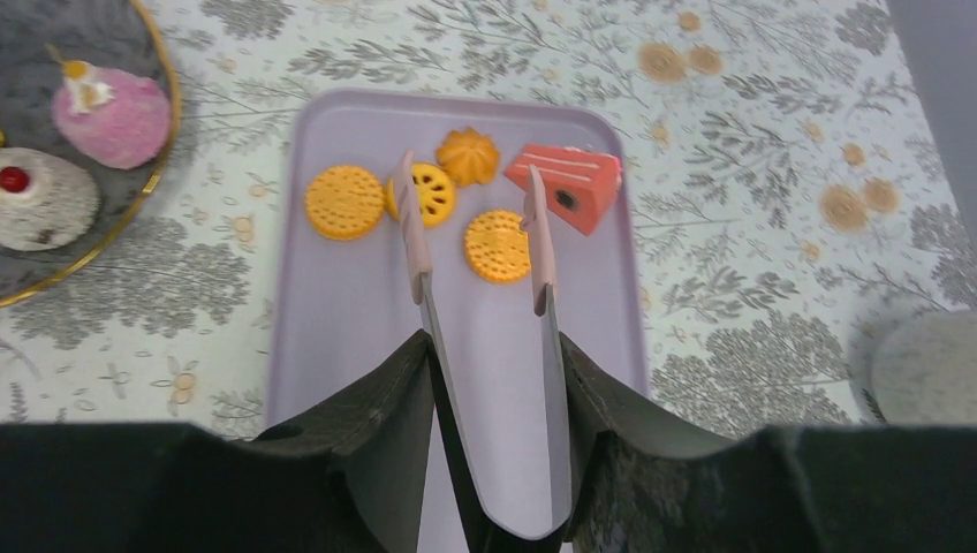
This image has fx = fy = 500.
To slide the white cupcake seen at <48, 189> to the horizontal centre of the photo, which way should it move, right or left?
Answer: Right.
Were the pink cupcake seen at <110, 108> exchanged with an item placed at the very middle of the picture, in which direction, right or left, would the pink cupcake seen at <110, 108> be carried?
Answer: Right.
